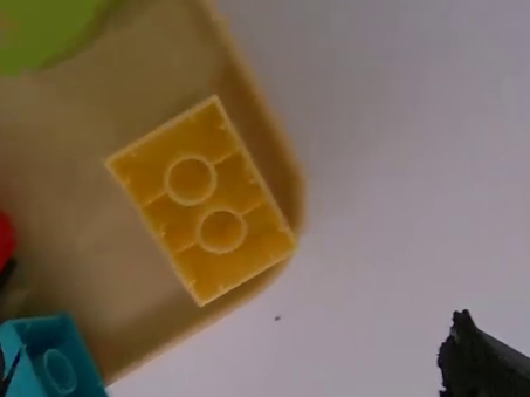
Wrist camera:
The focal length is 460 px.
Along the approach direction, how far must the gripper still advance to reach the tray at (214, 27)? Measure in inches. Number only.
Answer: 2.5
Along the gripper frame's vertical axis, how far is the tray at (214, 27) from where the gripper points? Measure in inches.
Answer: up: 2.2
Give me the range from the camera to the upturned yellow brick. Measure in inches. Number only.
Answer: 4.8
